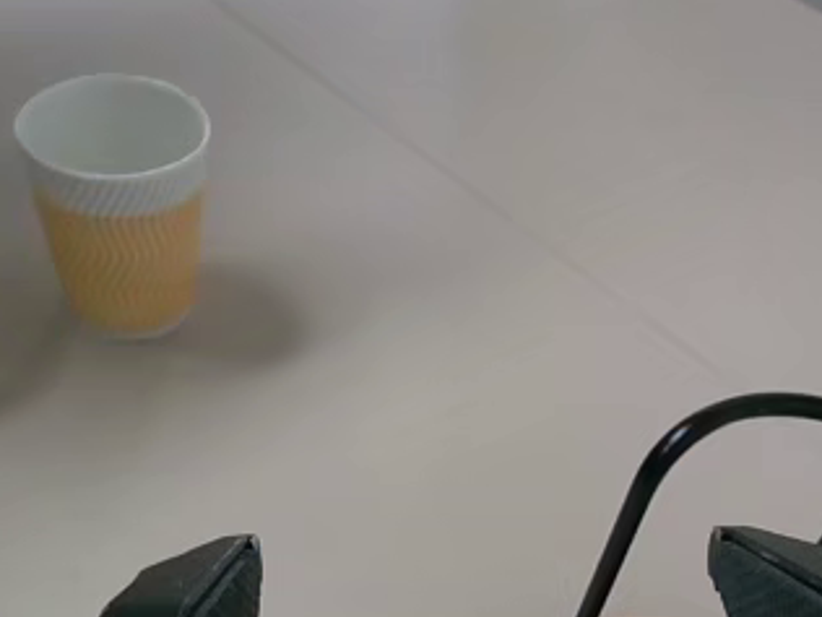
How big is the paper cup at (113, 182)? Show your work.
Real span: about 9.9 cm
Opposite edges: (113, 76), (113, 331)
Span in the image = 331 - 76 = 255 px
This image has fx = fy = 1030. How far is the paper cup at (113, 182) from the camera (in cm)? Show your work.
Depth = focal length * real span / span in the image = 1030 * 9.9 / 255 = 40.0 cm
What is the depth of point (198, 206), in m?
0.395
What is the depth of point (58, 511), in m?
0.355
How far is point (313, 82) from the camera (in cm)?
57.3
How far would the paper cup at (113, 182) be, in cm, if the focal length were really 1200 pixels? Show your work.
Depth = focal length * real span / span in the image = 1200 * 9.9 / 255 = 46.6 cm
